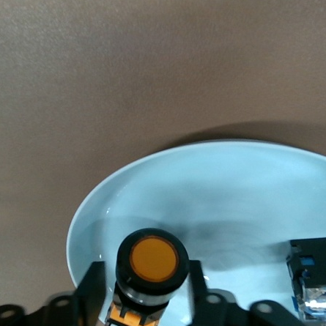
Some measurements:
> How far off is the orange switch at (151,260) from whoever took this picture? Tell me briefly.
Measured from the camera, the orange switch at (151,260) is 5.1 inches away.
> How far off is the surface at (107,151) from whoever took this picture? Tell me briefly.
Measured from the camera, the surface at (107,151) is 5.5 inches away.
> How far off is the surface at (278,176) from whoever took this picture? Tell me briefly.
Measured from the camera, the surface at (278,176) is 4.9 inches away.
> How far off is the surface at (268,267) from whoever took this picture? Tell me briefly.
Measured from the camera, the surface at (268,267) is 6.0 inches away.
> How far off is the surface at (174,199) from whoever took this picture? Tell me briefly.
Measured from the camera, the surface at (174,199) is 5.6 inches away.
